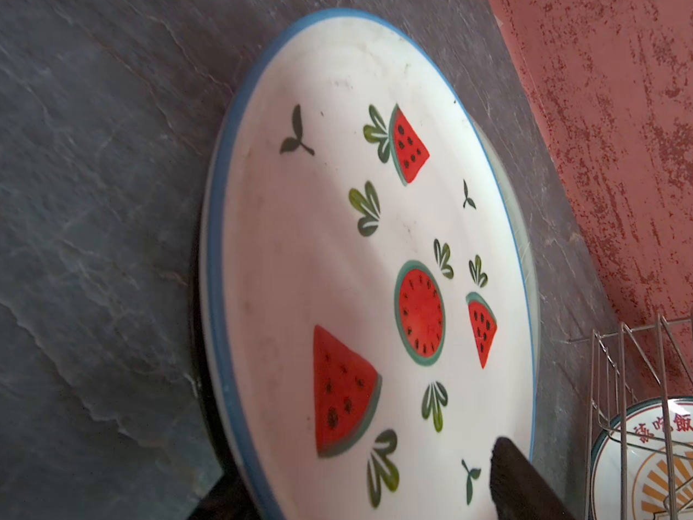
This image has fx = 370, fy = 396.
Q1. Would you say my fingertips are to the right of the white plate seen at (312, 250)? Return a boolean.
A1. true

Q2. Hey, if I nudge the gripper 8 centimetres forward, are the fingertips going to end up past the white plate seen at (312, 250)? Return a boolean.
A2. true

